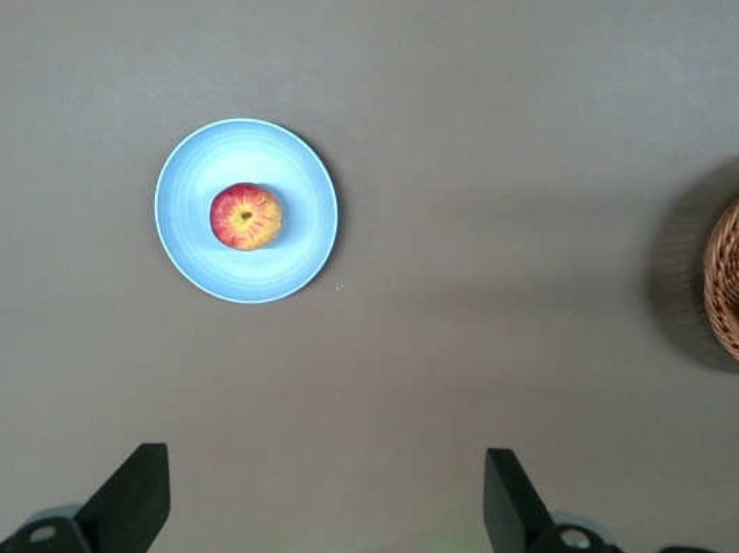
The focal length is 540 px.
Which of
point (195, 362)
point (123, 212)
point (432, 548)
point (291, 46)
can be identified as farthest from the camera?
point (432, 548)

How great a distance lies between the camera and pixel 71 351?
2.117ft

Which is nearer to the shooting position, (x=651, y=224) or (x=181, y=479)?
(x=651, y=224)

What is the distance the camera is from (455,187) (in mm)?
582

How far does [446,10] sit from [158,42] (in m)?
0.301

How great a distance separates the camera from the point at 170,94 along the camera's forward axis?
1.870 feet

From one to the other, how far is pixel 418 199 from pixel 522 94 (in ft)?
0.497

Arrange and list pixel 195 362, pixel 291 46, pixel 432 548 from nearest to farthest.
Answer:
pixel 291 46
pixel 195 362
pixel 432 548

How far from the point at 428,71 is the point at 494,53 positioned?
6.9 cm

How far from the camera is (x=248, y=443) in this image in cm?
66.6

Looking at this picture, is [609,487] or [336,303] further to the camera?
[609,487]

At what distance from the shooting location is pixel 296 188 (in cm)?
58.0

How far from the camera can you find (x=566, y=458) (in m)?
0.653

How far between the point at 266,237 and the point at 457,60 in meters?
0.267

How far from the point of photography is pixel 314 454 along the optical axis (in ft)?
2.184

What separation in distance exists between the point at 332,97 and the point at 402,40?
3.58 inches

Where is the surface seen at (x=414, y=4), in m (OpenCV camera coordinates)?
(0.045, -0.275, 0.540)

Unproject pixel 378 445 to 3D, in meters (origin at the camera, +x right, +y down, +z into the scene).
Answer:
(0.011, 0.209, 0.660)

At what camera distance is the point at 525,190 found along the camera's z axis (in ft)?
1.902

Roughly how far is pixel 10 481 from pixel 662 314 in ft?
2.756

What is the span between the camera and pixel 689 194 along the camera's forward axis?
1.883 feet

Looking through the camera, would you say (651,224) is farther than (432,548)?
No

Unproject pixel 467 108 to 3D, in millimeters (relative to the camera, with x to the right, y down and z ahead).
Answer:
(102, -176, 562)
